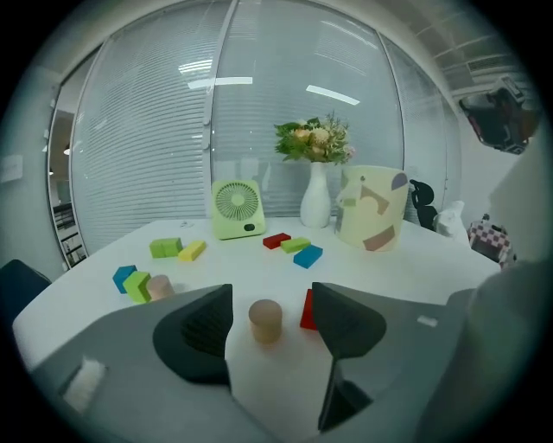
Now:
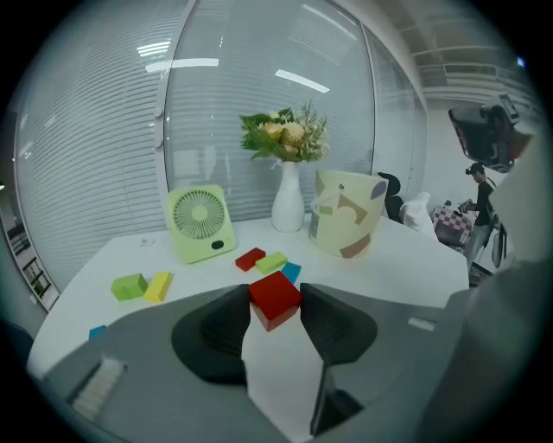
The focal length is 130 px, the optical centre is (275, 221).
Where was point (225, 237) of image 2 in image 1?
[257, 222]
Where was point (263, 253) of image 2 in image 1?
[289, 237]
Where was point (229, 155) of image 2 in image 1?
[266, 161]
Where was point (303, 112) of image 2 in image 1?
[328, 120]
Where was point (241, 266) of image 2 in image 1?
[267, 245]
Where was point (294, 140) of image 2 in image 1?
[320, 142]
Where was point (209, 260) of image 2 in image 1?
[240, 239]
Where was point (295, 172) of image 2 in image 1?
[323, 172]
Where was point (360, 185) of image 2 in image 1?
[381, 176]
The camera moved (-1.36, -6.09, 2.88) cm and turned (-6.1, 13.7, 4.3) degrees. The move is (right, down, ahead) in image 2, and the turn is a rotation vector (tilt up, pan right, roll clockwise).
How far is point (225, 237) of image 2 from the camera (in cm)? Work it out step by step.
Same point in image 1: (257, 222)
Lens distortion: small
Without the rotation = (257, 222) rotated by (6.1, -13.7, -4.3) degrees = (223, 210)
Shift in y = 210 - 237 = -27 px
Pixels from centre = 210 - 221 = -11 px
Depth = (focal length * move down - pixels from centre * move ahead) / shift = (130 * (-6.09) - (-11) * 2.88) / (-27) = (-791.7 - (-31.68)) / (-27) = -760.02 / (-27) = 28.1 cm
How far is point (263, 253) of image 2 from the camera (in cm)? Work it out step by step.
Same point in image 1: (289, 237)
Lens distortion: small
Without the rotation = (289, 237) rotated by (6.1, -13.7, -4.3) degrees = (258, 223)
Shift in y = 223 - 253 = -30 px
Pixels from centre = 223 - 221 = 2 px
Depth = (focal length * move down - pixels from centre * move ahead) / shift = (130 * (-6.09) - 2 * 2.88) / (-30) = (-791.7 - 5.76) / (-30) = -797.46 / (-30) = 26.6 cm
